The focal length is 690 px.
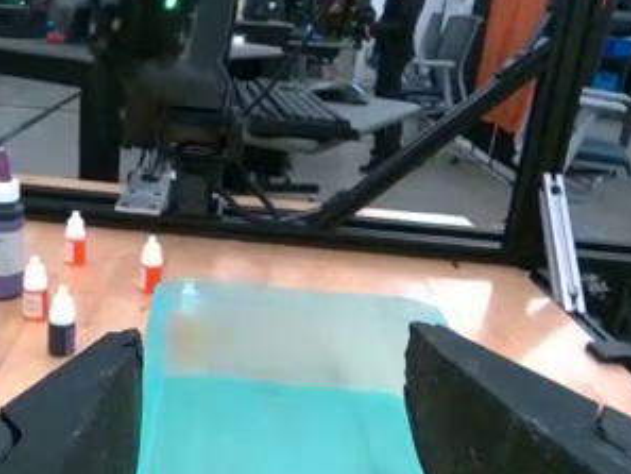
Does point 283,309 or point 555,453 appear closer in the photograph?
point 555,453

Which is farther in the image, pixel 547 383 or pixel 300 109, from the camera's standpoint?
pixel 300 109

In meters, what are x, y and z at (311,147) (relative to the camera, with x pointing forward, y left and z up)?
(1.073, 0.011, 0.138)

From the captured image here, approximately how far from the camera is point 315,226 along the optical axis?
824 millimetres

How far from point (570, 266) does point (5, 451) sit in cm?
75.9

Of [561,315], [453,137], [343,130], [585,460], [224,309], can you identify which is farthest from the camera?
[343,130]

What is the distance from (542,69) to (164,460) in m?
0.598

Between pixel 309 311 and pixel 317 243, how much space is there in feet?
1.065

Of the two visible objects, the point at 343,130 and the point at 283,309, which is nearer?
the point at 283,309

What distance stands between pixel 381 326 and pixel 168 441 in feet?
0.550

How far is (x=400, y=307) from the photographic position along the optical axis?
48.9 cm

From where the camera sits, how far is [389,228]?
2.866 feet

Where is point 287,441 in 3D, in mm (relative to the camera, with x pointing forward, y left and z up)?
(438, 19, -128)

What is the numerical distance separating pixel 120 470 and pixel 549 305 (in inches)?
28.00

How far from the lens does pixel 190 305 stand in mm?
480

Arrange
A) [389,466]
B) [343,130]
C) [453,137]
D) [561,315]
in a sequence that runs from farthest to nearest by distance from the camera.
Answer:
1. [343,130]
2. [453,137]
3. [561,315]
4. [389,466]

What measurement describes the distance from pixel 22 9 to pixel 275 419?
1.107 metres

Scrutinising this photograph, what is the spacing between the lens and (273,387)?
0.495 metres

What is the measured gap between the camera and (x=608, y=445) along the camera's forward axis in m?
0.071

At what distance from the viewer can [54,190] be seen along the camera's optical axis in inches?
31.40

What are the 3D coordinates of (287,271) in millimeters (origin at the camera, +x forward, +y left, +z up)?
(729, 32, -36)

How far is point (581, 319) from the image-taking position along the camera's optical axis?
72.1 centimetres

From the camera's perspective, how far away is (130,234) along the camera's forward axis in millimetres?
749
